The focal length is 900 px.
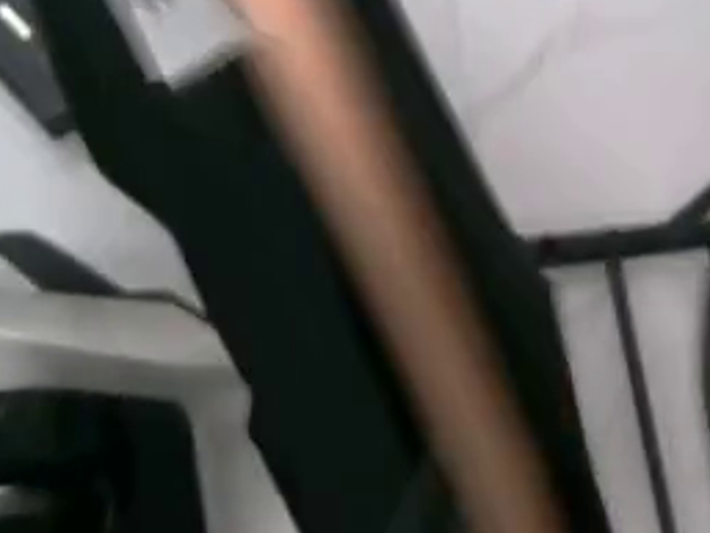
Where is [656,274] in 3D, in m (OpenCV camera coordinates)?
(0.385, 0.009, 1.103)

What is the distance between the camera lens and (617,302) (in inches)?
42.71

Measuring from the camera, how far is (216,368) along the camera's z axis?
80.1 cm

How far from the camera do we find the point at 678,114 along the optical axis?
3.788 feet

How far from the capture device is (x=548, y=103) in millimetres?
1150

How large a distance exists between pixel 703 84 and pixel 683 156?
112mm

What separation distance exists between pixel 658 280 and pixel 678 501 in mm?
282

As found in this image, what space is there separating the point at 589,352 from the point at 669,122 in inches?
13.23

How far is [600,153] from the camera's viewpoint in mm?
1136

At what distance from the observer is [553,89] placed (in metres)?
1.155

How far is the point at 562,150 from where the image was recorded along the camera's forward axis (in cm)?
113.5

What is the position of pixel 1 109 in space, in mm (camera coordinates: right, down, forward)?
(-369, -167, 1078)

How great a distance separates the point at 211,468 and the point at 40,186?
44.4cm

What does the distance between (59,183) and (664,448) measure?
0.755 m

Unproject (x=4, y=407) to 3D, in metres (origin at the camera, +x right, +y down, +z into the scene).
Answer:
(-0.263, 0.110, 0.754)

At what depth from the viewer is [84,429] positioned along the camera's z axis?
0.760 m

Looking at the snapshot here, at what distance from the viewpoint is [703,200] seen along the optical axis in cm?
95.4
